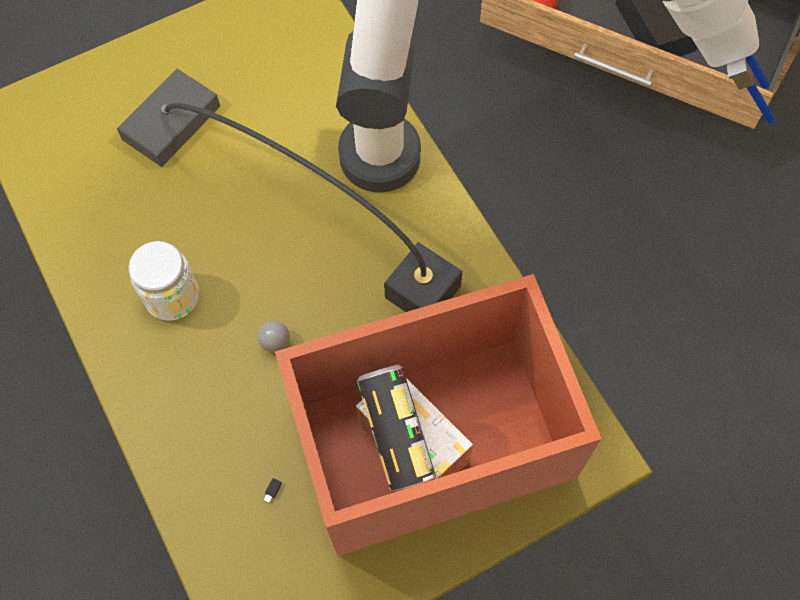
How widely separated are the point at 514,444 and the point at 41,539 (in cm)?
113.9

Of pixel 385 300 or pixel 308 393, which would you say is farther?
pixel 385 300

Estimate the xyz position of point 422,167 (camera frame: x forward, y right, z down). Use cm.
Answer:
(140.8, 3.1, -18.1)

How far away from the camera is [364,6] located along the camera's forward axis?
1093 millimetres

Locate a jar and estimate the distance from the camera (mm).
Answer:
[163, 280], 1238 mm

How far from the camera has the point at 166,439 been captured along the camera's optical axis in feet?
4.134

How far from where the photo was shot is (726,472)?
6.619 feet

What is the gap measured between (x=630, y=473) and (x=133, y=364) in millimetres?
628

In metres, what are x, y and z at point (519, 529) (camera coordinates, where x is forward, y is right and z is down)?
(1.212, 0.140, 0.269)

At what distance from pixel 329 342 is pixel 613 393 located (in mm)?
1094

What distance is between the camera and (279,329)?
1275 millimetres

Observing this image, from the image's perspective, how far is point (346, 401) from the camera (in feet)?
4.179

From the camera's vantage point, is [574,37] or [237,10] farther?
[574,37]

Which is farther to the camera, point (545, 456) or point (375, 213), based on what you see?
point (375, 213)

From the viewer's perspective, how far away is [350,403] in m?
1.273

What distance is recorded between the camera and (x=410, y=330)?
1156mm

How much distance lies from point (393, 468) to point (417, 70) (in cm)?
147.2

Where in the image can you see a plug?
[272,489]

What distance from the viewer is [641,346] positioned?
2124 mm
